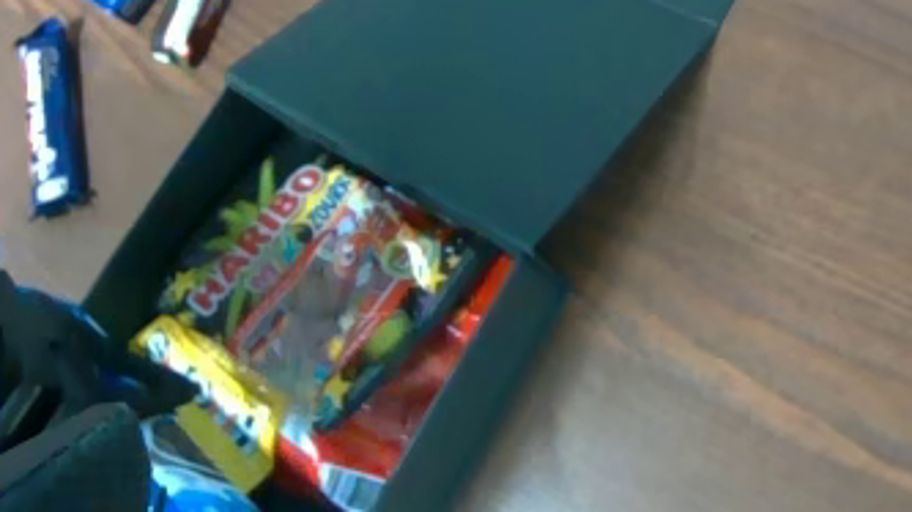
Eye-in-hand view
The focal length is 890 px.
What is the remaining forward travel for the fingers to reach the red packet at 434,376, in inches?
10.4 inches.
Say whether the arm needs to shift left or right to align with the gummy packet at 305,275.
Left.
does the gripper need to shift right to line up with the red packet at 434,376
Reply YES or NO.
NO.
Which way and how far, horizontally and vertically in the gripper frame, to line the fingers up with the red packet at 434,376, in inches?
2.5 inches left; 7.9 inches down.
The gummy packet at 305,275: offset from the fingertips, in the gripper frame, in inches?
5.3 inches left; 6.9 inches down; 12.1 inches forward.
